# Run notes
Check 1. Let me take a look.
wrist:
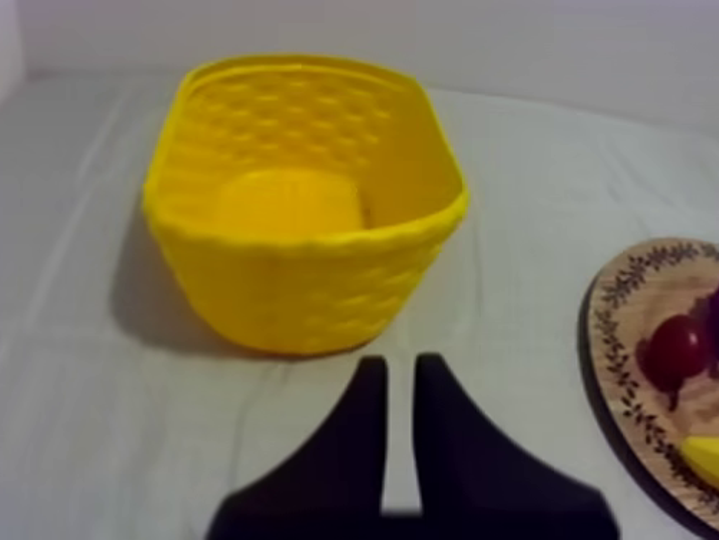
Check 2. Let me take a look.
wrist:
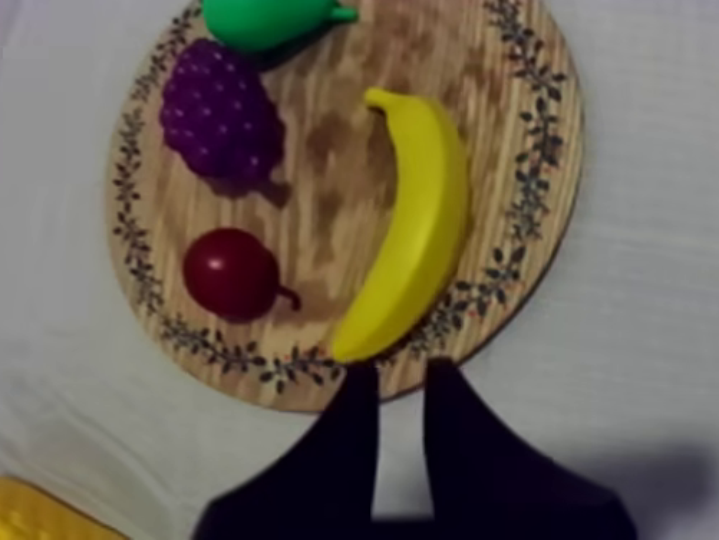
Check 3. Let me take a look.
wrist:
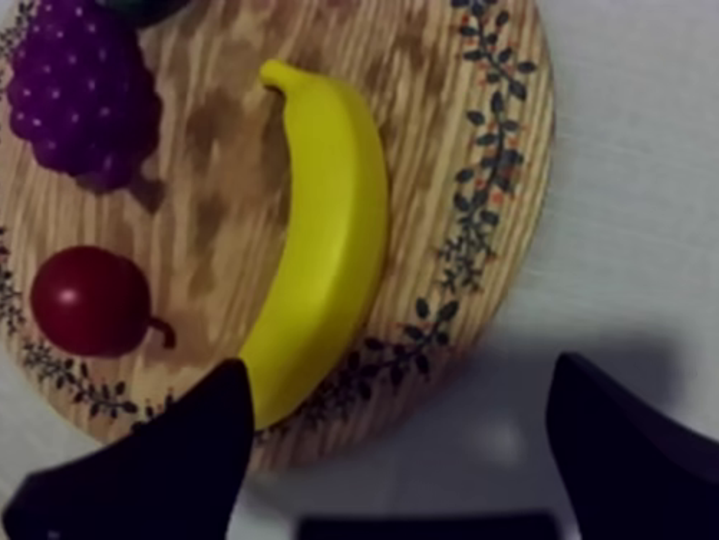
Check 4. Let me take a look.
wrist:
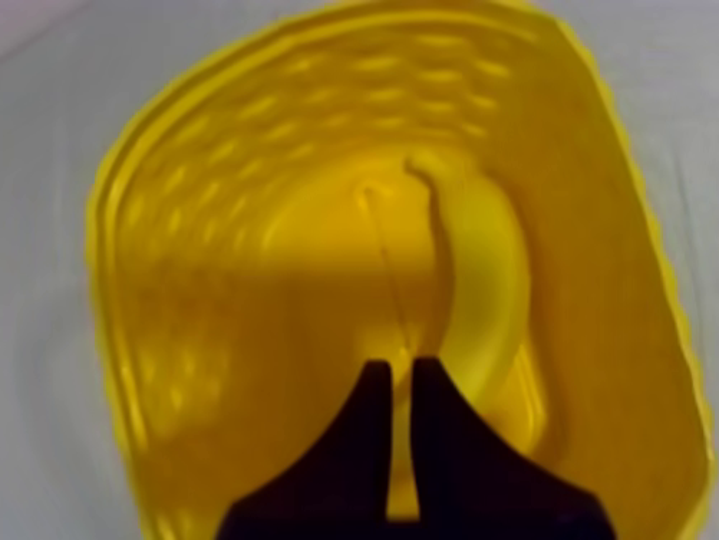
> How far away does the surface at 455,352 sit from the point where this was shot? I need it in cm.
About 23.4 cm.
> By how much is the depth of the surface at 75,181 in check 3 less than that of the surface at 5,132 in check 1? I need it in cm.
28.2 cm.
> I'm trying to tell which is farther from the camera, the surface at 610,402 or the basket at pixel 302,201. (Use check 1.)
The basket at pixel 302,201.
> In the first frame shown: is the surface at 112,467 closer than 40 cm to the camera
Yep.
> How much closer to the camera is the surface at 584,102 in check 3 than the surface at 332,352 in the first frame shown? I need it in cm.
16.5 cm.
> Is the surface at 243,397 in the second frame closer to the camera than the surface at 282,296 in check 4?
Nope.
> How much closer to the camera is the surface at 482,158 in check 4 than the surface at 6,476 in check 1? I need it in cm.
3.9 cm.
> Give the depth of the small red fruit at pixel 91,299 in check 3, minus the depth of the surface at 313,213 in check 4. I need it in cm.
-5.1 cm.
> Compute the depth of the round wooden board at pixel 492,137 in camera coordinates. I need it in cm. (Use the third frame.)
About 21.5 cm.
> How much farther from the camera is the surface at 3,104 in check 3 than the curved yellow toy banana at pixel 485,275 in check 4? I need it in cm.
4.1 cm.
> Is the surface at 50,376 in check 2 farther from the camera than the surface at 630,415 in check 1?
Yep.
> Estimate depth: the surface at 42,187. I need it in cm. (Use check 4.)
About 34.6 cm.
